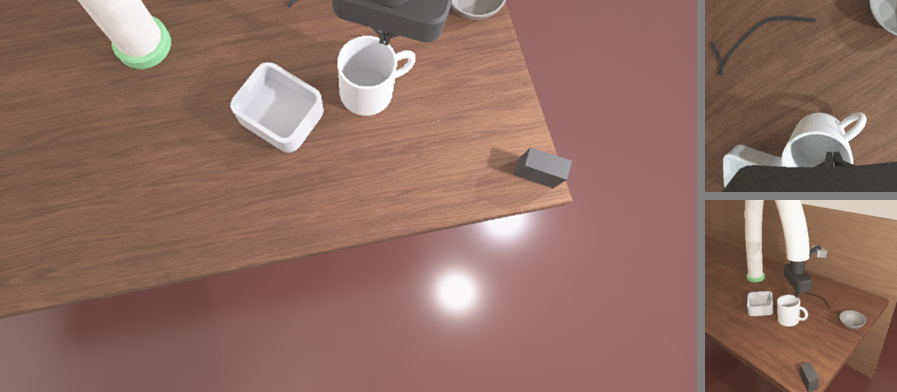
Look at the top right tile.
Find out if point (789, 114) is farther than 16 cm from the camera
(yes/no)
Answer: Yes
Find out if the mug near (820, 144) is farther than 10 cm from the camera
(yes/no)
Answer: Yes
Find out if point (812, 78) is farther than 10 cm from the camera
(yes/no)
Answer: Yes
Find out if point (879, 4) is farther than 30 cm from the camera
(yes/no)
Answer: No
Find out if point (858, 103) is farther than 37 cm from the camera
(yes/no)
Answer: No
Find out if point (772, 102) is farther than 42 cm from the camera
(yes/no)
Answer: No
